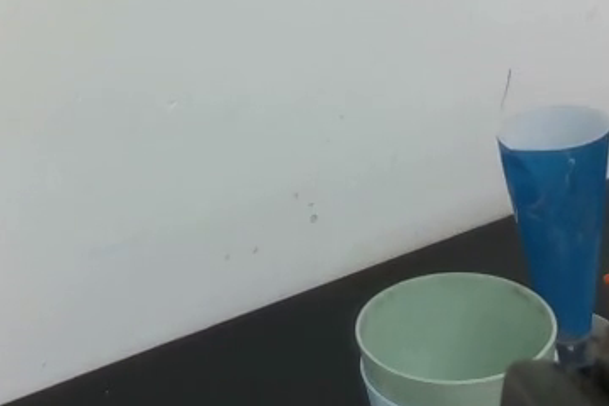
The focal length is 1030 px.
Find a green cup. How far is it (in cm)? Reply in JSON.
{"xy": [440, 339], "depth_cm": 45.7}
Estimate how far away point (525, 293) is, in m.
0.428
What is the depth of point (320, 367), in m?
0.597
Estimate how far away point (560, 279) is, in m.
0.543
